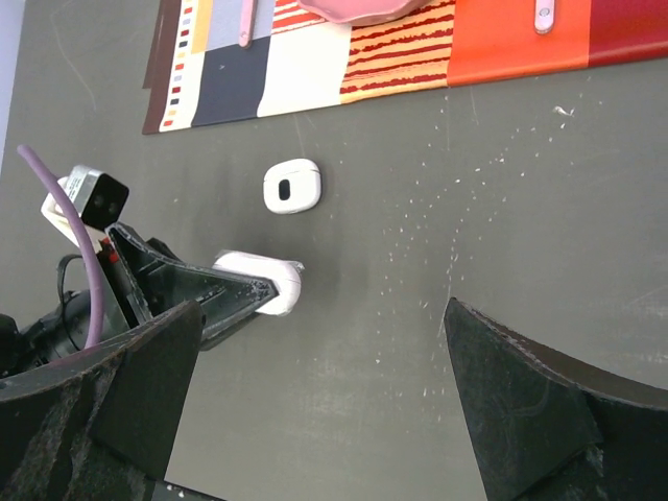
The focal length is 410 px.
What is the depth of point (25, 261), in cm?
57.3
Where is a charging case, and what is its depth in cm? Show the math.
Location: (293, 185)
Opposite edges: (292, 160), (292, 212)
Size in the image = 212 - 160 = 52 px
Actual size ≈ 4.5 cm
Depth = focal length · actual size / size in the image = 410 · 4.5 / 52 = 35.5 cm
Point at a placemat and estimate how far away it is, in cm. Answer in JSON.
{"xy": [305, 62], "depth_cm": 38.4}
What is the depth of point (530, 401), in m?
0.088
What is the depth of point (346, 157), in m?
0.352
